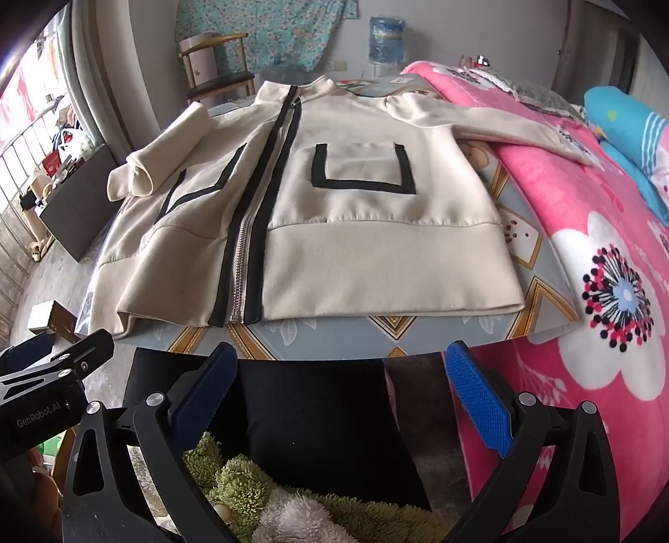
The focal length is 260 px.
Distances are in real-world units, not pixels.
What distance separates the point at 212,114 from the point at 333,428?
683 mm

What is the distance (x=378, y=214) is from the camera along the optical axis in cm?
22.3

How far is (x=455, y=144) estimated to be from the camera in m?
0.286

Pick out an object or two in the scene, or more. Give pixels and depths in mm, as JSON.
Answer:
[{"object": "cream jacket", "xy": [335, 234], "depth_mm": 218}, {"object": "patterned table", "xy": [539, 292], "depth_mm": 190}]

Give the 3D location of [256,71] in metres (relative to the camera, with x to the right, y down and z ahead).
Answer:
(-0.632, -1.497, 1.390)

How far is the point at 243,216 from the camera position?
234 millimetres

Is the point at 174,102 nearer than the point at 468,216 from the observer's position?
No

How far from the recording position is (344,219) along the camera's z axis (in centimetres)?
22.3

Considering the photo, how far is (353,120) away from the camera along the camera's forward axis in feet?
1.123

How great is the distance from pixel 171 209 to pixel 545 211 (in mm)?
481

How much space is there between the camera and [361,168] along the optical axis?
27.4 centimetres

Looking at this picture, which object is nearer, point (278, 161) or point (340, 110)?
point (278, 161)

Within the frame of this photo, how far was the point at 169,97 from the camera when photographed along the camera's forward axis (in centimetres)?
115.0

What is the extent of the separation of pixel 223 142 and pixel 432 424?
72.9 cm

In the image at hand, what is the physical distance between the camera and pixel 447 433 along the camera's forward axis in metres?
0.500

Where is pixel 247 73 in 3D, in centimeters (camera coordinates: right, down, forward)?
(-54.0, -115.7, 107.5)

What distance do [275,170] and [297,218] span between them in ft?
0.326

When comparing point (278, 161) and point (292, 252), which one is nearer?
point (292, 252)
